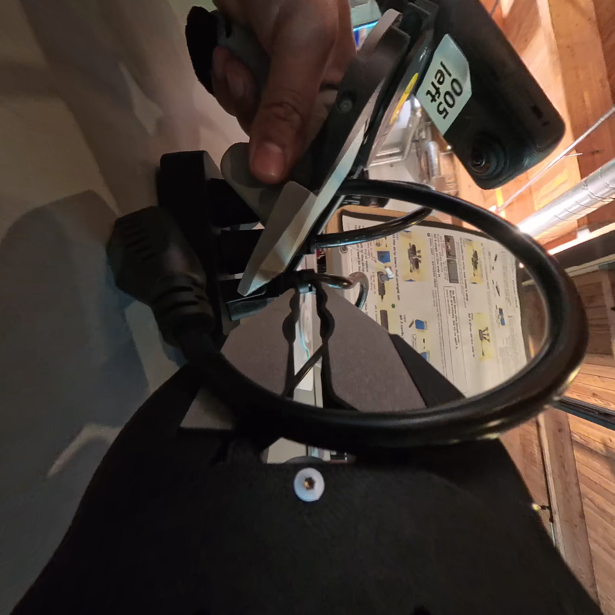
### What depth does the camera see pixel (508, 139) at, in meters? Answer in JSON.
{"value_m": 0.132}

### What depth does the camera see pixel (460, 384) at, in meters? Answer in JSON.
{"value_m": 0.409}

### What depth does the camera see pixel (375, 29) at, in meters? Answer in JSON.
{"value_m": 0.112}

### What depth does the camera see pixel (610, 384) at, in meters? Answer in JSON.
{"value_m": 2.681}

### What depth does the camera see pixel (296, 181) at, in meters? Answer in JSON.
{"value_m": 0.118}

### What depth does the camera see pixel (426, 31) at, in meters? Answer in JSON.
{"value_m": 0.117}

